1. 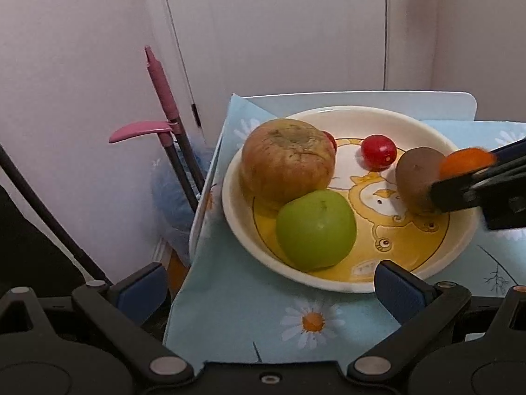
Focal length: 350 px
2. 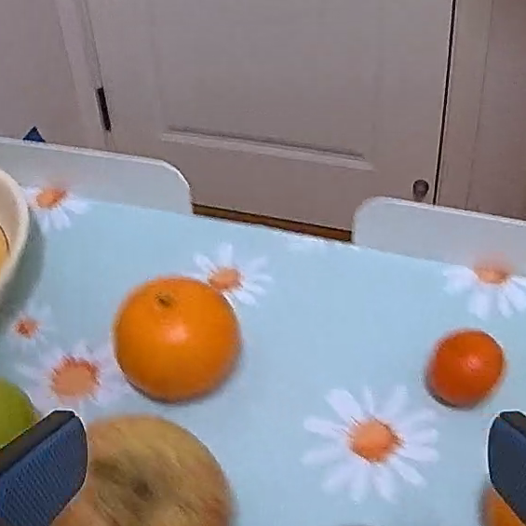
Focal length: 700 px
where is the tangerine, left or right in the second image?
left

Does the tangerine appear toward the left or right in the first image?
right

